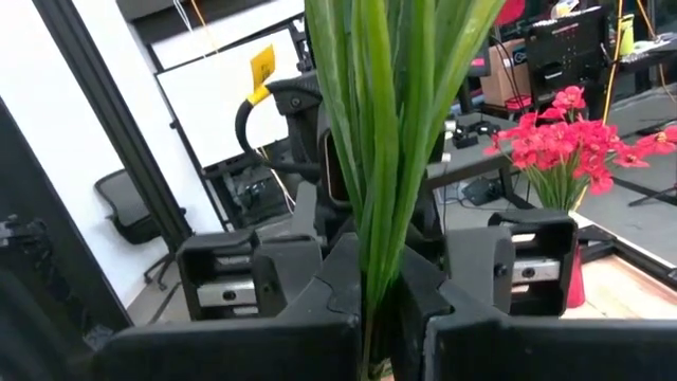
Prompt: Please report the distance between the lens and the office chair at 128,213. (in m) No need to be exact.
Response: 3.16 m.

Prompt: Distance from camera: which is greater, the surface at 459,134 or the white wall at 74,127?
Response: The white wall at 74,127.

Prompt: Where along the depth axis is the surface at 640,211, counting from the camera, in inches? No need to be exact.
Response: 80 in.

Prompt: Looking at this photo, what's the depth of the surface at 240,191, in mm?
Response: 3491 mm.

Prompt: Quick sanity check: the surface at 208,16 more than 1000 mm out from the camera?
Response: Yes.

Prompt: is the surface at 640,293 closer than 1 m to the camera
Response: Yes.

